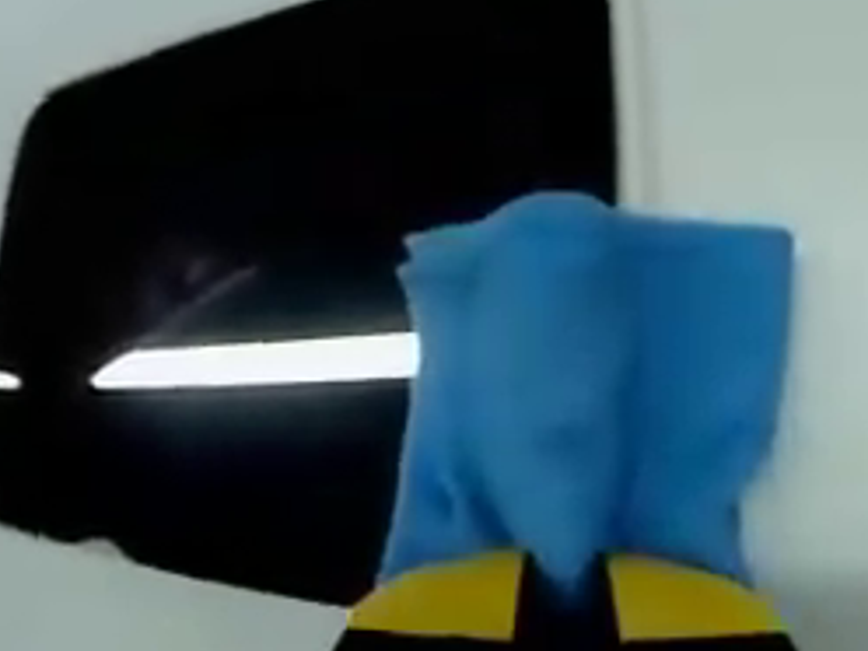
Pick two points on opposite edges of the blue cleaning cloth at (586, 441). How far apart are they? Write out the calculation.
Physical size ≈ 6.0 cm
Opposite edges: (576, 586), (603, 209)
Size in the image = √((603 − 576)² + (586 − 209)²) = 378 px
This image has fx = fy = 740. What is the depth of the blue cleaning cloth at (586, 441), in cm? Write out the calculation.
Distance = focal length × physical size ÷ size in the image = 740 × 6.0 ÷ 378 = 11.7 cm
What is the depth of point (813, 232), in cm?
14.3
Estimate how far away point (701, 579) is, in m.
0.10
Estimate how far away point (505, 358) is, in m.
0.11
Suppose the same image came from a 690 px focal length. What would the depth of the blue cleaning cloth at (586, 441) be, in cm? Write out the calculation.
Distance = focal length × physical size ÷ size in the image = 690 × 6.0 ÷ 378 = 11.0 cm
